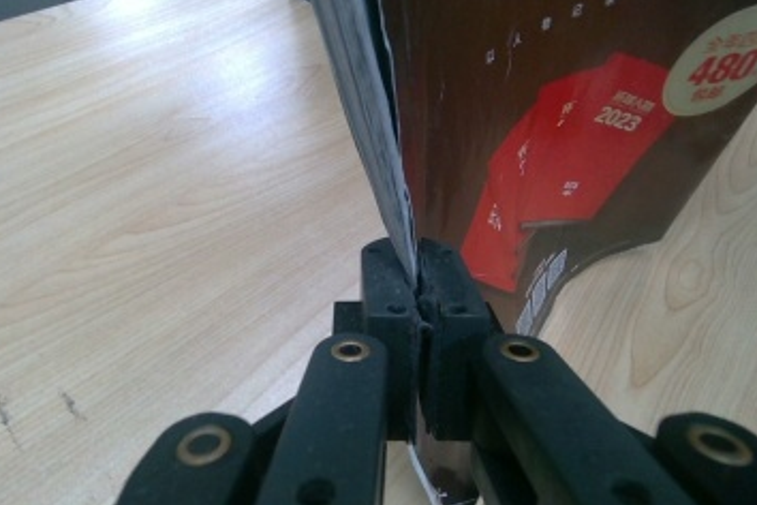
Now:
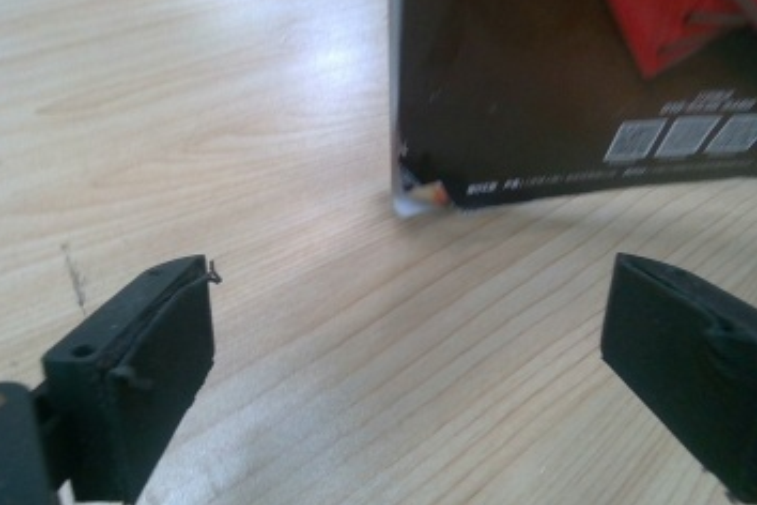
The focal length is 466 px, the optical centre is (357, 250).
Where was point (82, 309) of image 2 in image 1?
[7, 427]
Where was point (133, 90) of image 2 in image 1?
[28, 206]
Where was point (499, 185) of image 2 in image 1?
moved
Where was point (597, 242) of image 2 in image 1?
hidden
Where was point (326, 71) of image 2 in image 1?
[209, 157]
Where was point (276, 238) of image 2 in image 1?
[180, 325]
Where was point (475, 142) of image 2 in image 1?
moved
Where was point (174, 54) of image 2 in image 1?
[63, 163]
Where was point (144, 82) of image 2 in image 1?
[38, 195]
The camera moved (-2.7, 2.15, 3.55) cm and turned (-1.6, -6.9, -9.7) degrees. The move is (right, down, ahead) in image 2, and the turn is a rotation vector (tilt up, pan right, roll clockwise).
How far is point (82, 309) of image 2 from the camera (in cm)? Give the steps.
Match in image 1: (7, 427)
Lens distortion: small
Without the rotation = (7, 427) rotated by (1.6, 6.9, 9.7) degrees = (69, 348)
Shift in y = 348 − 309 = 39 px
Pixels from centre = 348 − 250 = 98 px
Depth = (focal length × move down − pixels from centre × move ahead) ÷ shift = (466 × 2.15 − 98 × 3.55) ÷ 39 = (1001.9 − 347.9) ÷ 39 = 654 ÷ 39 = 16.8 cm
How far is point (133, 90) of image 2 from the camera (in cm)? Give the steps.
Match in image 1: (28, 206)
Lens distortion: small
Without the rotation = (28, 206) rotated by (1.6, 6.9, 9.7) degrees = (116, 150)
Shift in y = 150 − 90 = 60 px
Pixels from centre = 150 − 250 = -100 px
Depth = (focal length × move down − pixels from centre × move ahead) ÷ shift = (466 × 2.15 − (-100) × 3.55) ÷ 60 = (1001.9 − (-355)) ÷ 60 = 1356.9 ÷ 60 = 22.6 cm
